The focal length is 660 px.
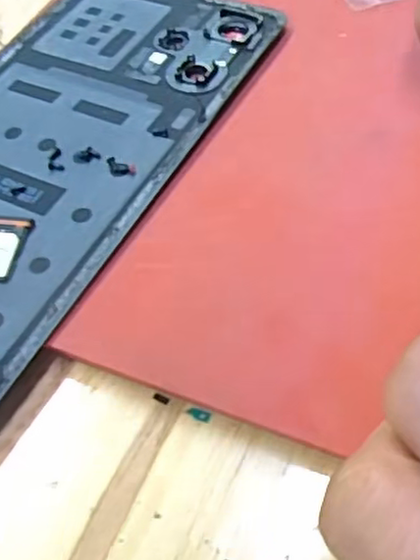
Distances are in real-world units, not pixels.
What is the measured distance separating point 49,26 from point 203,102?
0.062 metres

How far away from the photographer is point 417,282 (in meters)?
0.145

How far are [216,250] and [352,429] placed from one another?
0.172 ft

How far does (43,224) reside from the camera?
16.0 cm

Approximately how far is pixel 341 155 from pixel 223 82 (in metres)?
0.041

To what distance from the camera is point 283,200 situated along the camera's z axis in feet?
0.535

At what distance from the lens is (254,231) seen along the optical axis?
157 mm

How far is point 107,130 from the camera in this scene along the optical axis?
0.179m

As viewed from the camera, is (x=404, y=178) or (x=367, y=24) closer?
(x=404, y=178)

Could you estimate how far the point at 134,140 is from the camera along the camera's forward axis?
17.6cm

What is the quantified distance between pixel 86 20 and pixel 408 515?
18.1 centimetres

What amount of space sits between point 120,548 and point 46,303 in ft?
0.180

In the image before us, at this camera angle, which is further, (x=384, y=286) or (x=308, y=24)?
(x=308, y=24)

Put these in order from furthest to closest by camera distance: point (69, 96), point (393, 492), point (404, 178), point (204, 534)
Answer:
1. point (69, 96)
2. point (404, 178)
3. point (204, 534)
4. point (393, 492)

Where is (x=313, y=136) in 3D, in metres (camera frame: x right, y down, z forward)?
(0.028, -0.038, 0.177)

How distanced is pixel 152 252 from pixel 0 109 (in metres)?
0.070

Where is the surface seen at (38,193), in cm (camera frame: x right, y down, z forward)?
(-4.3, -2.2, 16.7)

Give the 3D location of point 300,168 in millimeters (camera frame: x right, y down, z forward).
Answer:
(23, -29, 170)

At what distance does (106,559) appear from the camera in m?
0.120

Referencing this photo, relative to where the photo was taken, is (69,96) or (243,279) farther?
(69,96)

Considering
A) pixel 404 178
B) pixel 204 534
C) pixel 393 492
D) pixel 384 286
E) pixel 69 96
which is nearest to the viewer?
pixel 393 492

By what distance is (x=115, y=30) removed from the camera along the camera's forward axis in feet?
0.680

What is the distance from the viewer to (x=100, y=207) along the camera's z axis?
16.2cm
